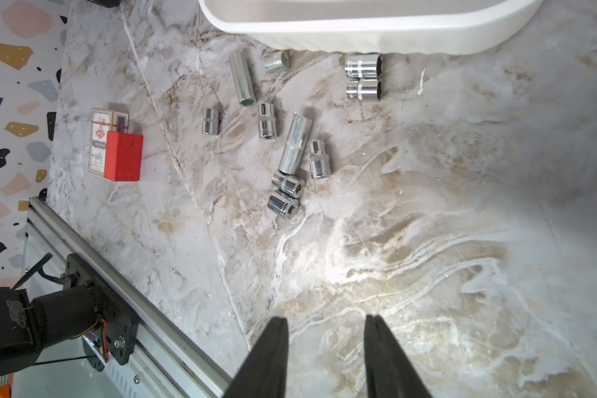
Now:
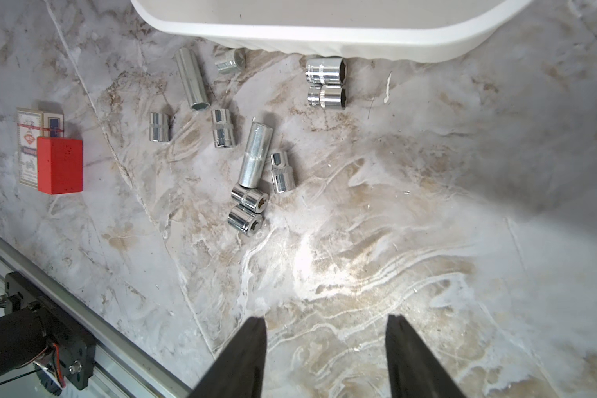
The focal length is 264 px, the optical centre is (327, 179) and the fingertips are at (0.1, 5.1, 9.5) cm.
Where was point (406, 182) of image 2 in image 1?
[438, 168]
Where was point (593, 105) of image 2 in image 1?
out of view
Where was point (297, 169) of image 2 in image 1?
[333, 158]
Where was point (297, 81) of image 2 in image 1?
[336, 77]
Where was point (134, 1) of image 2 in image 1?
[203, 7]
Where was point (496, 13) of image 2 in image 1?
out of view
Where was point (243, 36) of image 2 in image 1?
[292, 31]
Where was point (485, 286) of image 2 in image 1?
[519, 272]
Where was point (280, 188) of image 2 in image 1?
[317, 173]
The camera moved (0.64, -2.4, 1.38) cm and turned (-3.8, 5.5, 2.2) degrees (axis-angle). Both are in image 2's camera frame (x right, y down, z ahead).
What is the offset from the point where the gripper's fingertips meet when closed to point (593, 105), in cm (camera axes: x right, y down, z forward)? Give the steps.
Match in image 1: out of view, so can't triangulate
Estimated depth ≈ 14.1 cm
Right of the camera ≈ 14.3 cm
Down from the camera ≈ -3.7 cm
From the fingertips = (right, down, depth) − fingertips = (14.3, -3.7, 14.1) − (0.1, 5.1, 9.5) = (14.2, -8.8, 4.6) cm
Is that point where the fingertips would close? no
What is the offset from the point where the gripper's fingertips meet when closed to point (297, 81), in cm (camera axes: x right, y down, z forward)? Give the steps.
Match in image 1: (336, 77)
Lens distortion: small, but non-square pixels can throw off triangulation
Estimated depth ≈ 20.6 cm
Right of the camera ≈ -2.3 cm
Down from the camera ≈ -7.2 cm
From the fingertips = (right, down, depth) − fingertips = (-2.3, -7.2, 20.6) − (0.1, 5.1, 9.5) = (-2.4, -12.3, 11.1) cm
Is that point where the fingertips would close? no
